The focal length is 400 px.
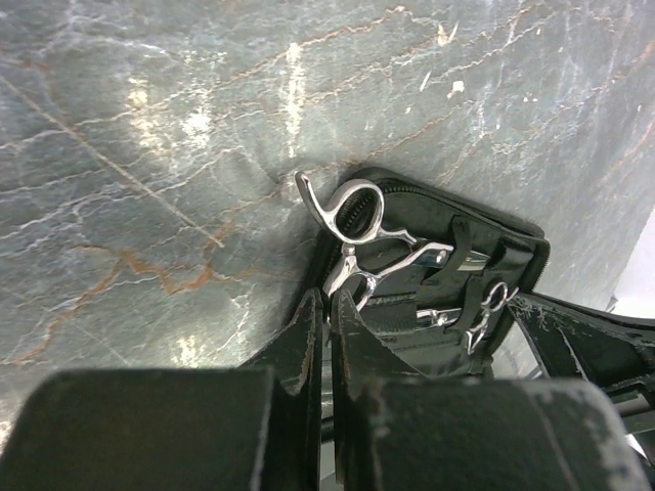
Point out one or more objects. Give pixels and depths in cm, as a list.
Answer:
- scissors [358,220]: 15.4 cm

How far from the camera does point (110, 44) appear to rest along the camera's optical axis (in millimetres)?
91

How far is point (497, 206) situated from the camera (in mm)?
246

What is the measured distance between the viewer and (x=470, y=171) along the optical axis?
210 mm

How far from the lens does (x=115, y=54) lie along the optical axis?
0.303 ft

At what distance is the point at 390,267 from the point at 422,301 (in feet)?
0.15

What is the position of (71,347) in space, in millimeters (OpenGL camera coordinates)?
(-75, -29, -114)

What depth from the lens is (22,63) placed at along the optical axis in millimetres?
83

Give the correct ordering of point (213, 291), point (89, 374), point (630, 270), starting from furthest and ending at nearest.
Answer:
1. point (630, 270)
2. point (213, 291)
3. point (89, 374)

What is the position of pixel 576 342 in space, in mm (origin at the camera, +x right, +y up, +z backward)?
(166, -65, -271)

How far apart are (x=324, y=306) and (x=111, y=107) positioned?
0.253ft

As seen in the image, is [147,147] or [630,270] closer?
[147,147]

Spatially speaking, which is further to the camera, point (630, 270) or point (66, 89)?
point (630, 270)

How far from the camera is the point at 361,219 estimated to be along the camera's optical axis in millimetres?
155

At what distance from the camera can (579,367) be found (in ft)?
0.89

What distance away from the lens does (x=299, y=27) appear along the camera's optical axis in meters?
0.12

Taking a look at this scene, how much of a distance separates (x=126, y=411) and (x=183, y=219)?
0.310ft

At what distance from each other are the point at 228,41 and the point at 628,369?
0.29m
